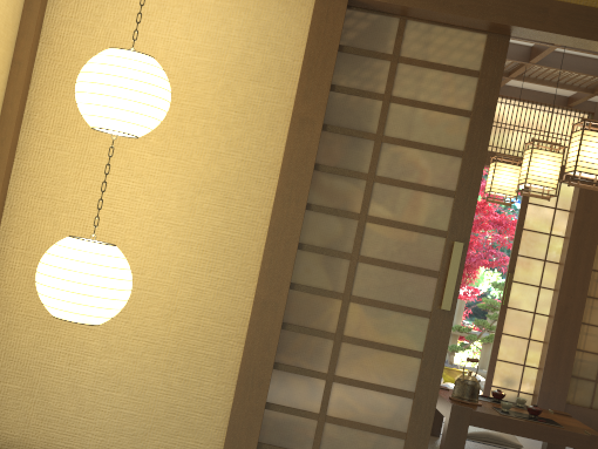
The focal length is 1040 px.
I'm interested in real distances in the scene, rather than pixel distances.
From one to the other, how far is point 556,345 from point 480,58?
18.6ft

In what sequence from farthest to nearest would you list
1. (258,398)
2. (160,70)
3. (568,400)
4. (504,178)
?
(568,400)
(504,178)
(258,398)
(160,70)

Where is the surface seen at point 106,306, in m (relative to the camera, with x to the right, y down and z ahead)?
(-0.70, 0.30, 3.71)

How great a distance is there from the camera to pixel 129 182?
14.8ft

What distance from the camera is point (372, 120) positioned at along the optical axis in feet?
15.3

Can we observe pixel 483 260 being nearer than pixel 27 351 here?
No

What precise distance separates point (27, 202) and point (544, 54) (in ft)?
15.5

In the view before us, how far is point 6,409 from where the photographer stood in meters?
4.48

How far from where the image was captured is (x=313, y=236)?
465cm

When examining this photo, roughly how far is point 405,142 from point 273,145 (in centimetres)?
59

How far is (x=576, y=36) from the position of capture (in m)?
4.49

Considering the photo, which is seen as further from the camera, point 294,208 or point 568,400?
point 568,400

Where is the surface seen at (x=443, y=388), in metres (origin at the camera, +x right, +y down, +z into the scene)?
(1.02, 1.17, 7.59)

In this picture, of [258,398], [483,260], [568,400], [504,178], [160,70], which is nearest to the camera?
[160,70]

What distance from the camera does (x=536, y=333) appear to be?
10015 mm

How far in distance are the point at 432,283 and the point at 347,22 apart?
3.98 feet

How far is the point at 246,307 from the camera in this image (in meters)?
4.51

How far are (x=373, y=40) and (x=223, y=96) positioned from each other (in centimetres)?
72

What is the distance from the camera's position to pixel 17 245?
177 inches

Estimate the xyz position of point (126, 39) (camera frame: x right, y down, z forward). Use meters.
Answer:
(-0.76, -0.82, 4.52)

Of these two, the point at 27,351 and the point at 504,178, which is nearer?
the point at 27,351

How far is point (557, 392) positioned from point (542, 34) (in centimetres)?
590

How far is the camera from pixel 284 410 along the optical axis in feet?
15.2
